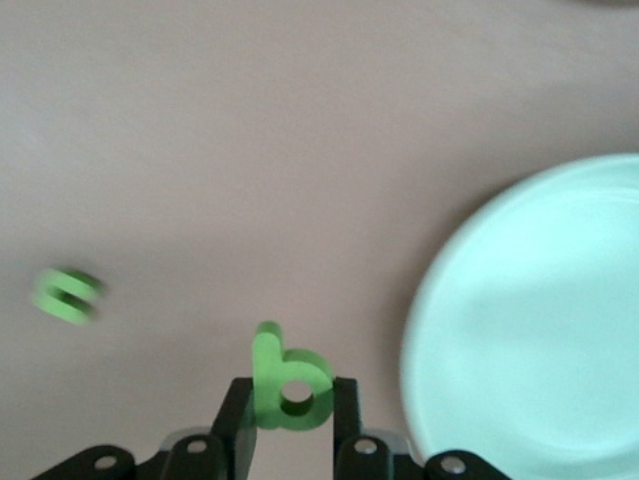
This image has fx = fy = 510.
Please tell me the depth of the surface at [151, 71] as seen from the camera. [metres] 0.244 metres
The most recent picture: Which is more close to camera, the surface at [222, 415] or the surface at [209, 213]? The surface at [222, 415]
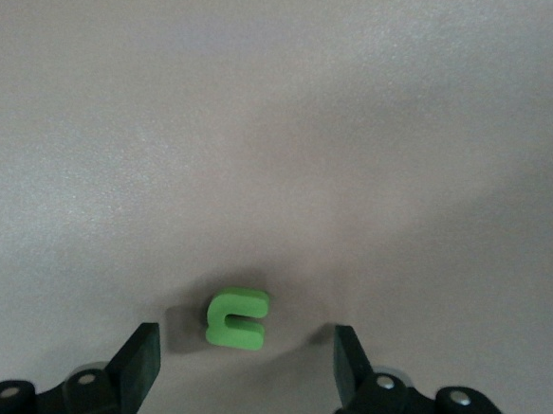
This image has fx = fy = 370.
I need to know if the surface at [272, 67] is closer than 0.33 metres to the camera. Yep
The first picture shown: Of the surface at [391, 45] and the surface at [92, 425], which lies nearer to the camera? The surface at [391, 45]
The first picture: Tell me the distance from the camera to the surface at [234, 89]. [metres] 0.245 metres
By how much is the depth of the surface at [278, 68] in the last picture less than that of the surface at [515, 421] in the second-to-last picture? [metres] 0.127 metres
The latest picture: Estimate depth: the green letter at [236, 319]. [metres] 0.154 metres
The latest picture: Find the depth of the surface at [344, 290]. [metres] 0.152 metres
